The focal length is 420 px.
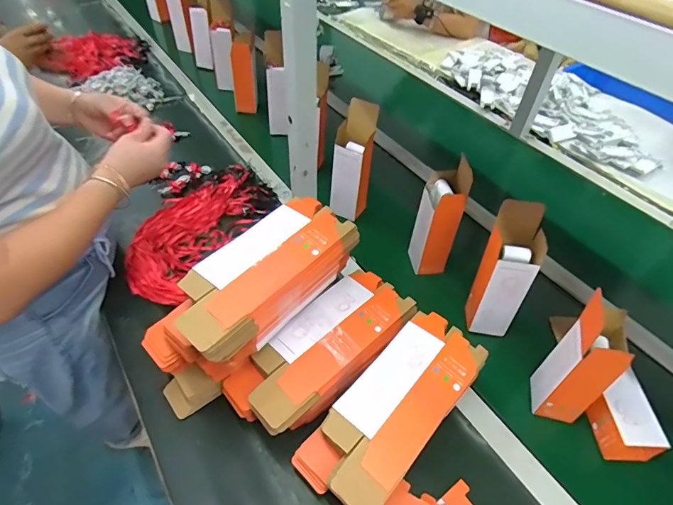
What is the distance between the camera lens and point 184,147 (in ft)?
3.66

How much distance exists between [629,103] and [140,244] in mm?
1479

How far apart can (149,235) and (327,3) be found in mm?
1672

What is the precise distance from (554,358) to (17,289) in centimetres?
69.9

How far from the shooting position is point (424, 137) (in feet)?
6.10

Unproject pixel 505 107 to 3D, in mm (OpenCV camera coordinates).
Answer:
(521, -449, 1287)

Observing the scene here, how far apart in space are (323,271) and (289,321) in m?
0.09

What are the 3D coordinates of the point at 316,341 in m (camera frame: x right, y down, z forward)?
(-0.029, 0.129, 0.602)

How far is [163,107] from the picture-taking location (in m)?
1.23

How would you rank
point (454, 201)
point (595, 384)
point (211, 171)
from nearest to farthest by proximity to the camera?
point (595, 384) → point (454, 201) → point (211, 171)

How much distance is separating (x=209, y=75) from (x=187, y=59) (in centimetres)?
14.2

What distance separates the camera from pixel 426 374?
56.9cm

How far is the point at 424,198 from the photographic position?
2.435 ft

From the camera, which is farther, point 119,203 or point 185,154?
point 185,154

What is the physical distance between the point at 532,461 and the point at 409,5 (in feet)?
5.97

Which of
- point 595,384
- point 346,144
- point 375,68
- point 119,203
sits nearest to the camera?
point 595,384

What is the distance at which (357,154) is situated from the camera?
2.653ft

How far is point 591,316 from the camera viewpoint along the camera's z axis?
507 millimetres

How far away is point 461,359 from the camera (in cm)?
58.6

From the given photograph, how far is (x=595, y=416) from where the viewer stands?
0.61 m

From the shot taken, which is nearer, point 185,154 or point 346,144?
point 346,144

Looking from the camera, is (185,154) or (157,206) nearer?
(157,206)

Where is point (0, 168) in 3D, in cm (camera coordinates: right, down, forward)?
(-41.7, -10.4, 51.7)
